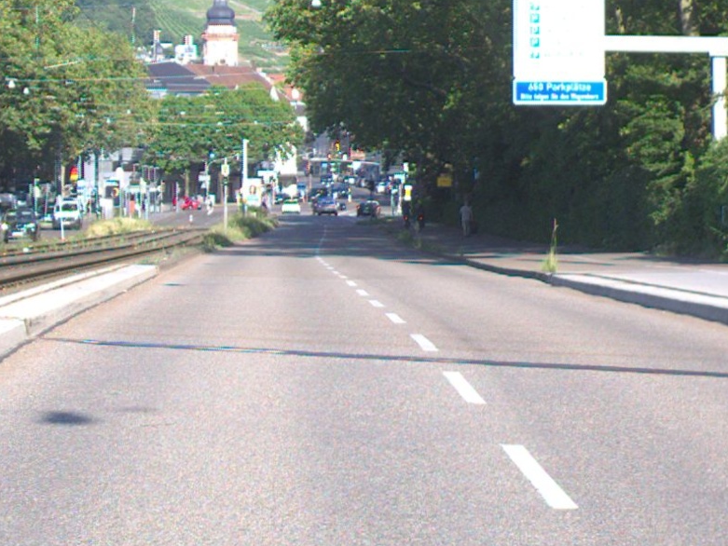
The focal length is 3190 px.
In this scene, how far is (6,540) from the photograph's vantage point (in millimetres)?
11973

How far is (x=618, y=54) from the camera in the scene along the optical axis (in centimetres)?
6782

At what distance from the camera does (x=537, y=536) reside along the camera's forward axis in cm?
1247

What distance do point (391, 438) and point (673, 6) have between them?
57.1m

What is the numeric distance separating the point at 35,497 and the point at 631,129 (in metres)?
66.1

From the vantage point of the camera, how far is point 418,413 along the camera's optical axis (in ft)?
61.0

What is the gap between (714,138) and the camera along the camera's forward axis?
71928 mm

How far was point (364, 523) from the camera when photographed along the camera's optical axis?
12847mm

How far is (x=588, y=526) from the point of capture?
1274 centimetres

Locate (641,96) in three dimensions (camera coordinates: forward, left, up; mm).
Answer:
(79476, -6910, 4370)

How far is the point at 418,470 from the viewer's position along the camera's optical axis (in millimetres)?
15003

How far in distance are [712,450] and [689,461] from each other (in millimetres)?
629

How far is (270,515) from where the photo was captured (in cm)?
1297

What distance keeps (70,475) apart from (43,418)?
10.4 feet

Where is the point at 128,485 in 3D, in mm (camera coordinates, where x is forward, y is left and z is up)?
(14096, 1039, -932)

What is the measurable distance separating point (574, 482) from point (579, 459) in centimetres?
126

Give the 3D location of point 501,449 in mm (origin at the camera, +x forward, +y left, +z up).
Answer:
(16119, -692, -882)
